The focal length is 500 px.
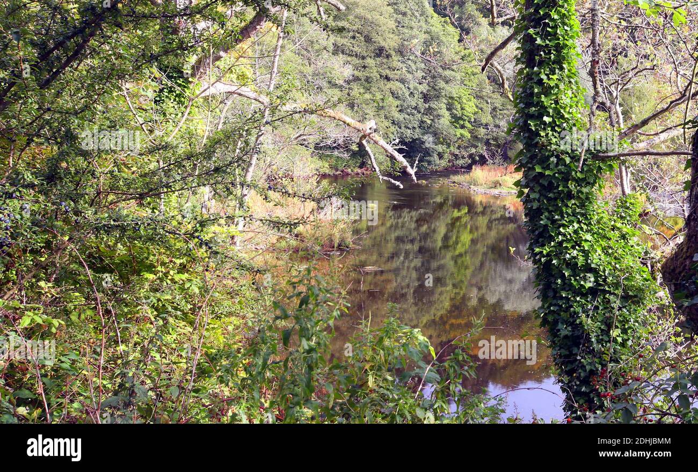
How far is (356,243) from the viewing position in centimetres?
1542

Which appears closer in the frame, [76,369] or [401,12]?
[76,369]

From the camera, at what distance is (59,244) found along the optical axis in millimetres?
3639

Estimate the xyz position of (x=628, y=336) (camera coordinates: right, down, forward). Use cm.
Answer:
(329, 118, 593)

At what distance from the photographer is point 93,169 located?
156 inches

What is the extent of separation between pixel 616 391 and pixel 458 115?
31369 millimetres

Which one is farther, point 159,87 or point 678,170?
point 678,170

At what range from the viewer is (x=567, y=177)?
639cm

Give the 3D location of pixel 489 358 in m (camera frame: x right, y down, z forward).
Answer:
(2.60, 2.26, 9.32)

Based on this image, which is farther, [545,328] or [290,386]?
[545,328]

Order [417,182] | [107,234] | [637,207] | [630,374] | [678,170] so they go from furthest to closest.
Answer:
[417,182] > [678,170] > [637,207] > [630,374] > [107,234]

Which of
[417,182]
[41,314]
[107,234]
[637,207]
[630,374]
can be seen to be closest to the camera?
[41,314]

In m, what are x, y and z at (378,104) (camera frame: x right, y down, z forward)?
(0.31, -1.37, 5.23)

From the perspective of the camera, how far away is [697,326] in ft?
10.3

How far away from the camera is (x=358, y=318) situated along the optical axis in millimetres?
10547

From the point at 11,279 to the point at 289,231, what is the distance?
2321 mm

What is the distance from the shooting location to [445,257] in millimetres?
15164

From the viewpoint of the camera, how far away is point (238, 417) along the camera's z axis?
7.47ft

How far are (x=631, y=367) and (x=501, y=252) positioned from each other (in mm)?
10508

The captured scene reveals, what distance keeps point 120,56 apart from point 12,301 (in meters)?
1.80

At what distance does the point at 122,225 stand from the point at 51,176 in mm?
589

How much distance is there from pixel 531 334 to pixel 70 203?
29.1 ft

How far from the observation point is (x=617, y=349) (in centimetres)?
591
